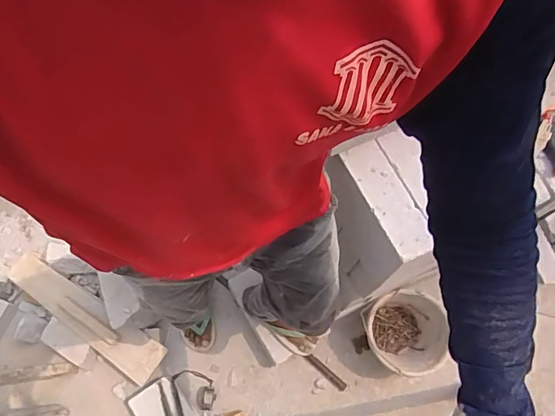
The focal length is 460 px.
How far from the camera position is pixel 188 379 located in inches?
54.01

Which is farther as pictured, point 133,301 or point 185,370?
point 185,370

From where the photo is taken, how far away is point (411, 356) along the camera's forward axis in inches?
52.90

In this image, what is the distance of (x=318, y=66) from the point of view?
0.256 meters

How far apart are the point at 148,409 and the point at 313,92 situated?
1.261 m

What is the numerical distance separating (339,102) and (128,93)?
4.84 inches

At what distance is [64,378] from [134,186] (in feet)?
4.239

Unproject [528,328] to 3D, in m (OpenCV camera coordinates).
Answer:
(0.236, 0.114, 0.450)

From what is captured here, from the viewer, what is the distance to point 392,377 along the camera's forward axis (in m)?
1.414

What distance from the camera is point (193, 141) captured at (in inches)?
11.02

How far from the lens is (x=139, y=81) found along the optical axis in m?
0.230

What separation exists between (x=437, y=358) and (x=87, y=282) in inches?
43.29

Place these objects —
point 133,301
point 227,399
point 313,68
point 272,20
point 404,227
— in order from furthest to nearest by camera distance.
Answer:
point 227,399, point 133,301, point 404,227, point 313,68, point 272,20

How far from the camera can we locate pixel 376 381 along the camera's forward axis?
1.416 meters

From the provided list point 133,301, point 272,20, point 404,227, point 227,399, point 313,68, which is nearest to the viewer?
point 272,20

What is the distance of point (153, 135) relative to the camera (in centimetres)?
26.8

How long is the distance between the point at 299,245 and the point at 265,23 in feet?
1.569

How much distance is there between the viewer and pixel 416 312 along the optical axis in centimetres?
142.0

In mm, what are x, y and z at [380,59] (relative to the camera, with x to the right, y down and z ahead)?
(61, -89, 279)

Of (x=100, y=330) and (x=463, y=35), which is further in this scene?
(x=100, y=330)

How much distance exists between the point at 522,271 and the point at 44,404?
4.437 feet

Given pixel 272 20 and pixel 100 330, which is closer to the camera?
pixel 272 20

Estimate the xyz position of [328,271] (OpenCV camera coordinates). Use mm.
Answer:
(85, 106, 782)
